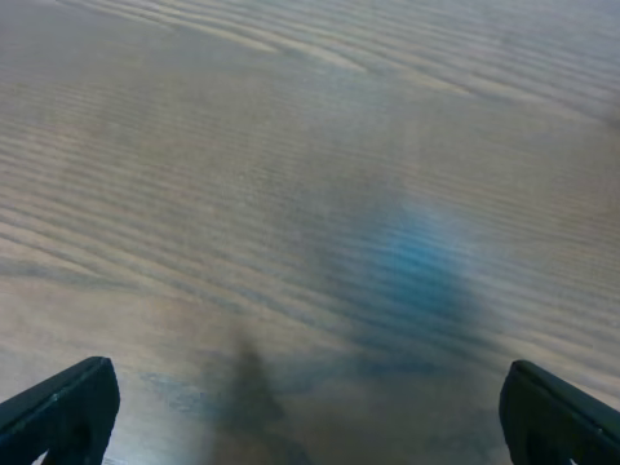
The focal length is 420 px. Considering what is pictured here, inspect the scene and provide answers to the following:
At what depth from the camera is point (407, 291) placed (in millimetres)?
202

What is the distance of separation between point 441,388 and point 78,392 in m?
0.147

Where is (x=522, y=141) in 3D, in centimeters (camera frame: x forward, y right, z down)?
(25.9, 13.1, -5.6)

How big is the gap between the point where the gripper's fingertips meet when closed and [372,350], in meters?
0.097

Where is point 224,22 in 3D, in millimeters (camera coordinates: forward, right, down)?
(294, -61, -148)

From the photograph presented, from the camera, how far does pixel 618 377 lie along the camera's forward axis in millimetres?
189

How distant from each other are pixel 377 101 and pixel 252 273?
0.460 ft

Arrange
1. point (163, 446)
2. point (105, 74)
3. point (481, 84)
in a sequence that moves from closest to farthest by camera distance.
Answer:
point (163, 446), point (105, 74), point (481, 84)

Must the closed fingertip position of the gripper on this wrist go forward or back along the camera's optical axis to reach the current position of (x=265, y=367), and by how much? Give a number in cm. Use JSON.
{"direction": "forward", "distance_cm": 8.4}

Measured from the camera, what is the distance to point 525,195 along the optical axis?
23.7cm

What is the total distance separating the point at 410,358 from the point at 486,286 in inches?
2.19

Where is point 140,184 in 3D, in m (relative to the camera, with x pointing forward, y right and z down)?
(0.220, -0.090, -0.026)

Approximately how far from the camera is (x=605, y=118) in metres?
0.275

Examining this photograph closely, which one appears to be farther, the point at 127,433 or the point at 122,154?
the point at 122,154

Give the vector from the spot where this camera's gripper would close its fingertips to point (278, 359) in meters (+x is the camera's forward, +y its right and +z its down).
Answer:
(0.086, -0.012, 0.021)

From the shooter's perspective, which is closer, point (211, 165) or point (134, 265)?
point (134, 265)

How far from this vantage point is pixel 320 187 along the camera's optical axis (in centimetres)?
22.8

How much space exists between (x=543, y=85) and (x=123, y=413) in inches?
12.43

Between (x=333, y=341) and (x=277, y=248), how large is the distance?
0.174 feet

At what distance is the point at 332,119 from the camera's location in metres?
0.255

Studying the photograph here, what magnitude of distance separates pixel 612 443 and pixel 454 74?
10.56 inches

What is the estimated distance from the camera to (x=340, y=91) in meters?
0.268

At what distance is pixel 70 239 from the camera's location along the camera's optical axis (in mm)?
201

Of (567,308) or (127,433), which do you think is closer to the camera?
(127,433)

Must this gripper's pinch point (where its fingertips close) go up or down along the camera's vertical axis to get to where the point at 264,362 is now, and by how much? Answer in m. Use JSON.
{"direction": "down", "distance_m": 0.022}

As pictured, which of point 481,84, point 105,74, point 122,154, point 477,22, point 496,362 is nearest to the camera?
point 496,362

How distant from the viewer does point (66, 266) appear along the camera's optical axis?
0.194 m
